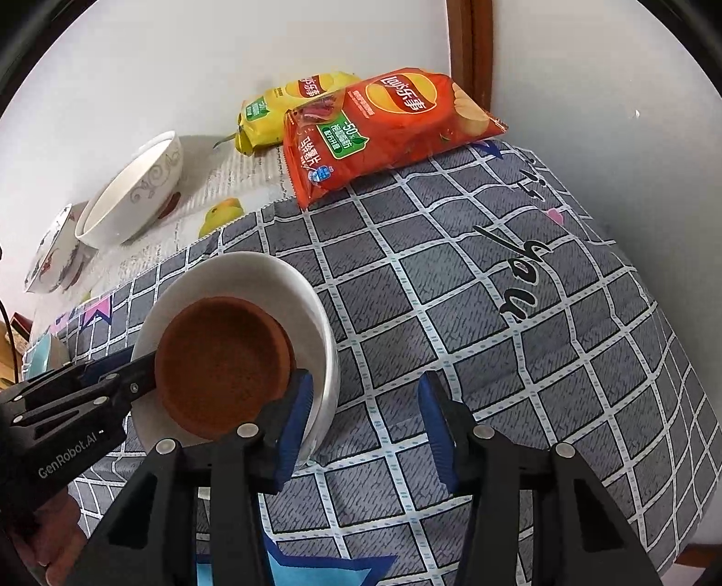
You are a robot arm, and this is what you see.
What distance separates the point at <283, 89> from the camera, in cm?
28.1 cm
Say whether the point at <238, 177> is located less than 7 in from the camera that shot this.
no
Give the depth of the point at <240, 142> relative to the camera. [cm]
26.9 cm
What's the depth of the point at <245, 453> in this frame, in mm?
65 mm
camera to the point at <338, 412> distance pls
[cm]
13.9 cm
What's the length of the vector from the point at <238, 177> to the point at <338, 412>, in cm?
27.3 cm
